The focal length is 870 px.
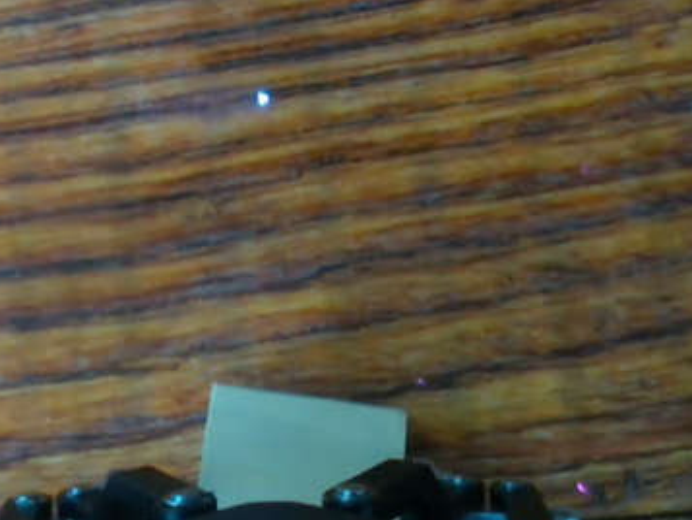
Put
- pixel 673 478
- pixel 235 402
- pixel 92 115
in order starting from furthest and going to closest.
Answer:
1. pixel 92 115
2. pixel 673 478
3. pixel 235 402

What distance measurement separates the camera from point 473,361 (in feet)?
1.06

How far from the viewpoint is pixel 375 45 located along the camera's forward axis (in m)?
0.34

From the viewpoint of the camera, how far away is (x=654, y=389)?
323 mm

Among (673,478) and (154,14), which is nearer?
(673,478)

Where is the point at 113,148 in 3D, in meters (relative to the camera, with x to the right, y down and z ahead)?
(-0.091, -0.044, 0.338)

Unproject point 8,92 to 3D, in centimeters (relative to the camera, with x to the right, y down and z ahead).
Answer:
(-13.5, -6.7, 34.2)

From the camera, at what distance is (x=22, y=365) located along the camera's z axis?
326mm

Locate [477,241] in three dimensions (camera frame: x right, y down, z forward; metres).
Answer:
(0.049, -0.007, 0.331)

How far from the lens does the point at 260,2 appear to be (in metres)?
0.35

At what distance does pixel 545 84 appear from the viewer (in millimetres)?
339

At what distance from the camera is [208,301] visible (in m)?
0.33

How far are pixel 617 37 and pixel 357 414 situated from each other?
0.598ft

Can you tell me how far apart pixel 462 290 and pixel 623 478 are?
0.09 meters

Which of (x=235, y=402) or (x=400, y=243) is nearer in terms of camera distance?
(x=235, y=402)

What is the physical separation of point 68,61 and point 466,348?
0.630 feet

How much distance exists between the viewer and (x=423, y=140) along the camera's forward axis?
0.34 meters

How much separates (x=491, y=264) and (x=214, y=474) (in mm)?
131

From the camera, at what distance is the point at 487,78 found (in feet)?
1.11

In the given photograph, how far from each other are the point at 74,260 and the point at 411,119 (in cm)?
14.1

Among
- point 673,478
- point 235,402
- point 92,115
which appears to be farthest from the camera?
point 92,115

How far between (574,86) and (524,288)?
80 mm
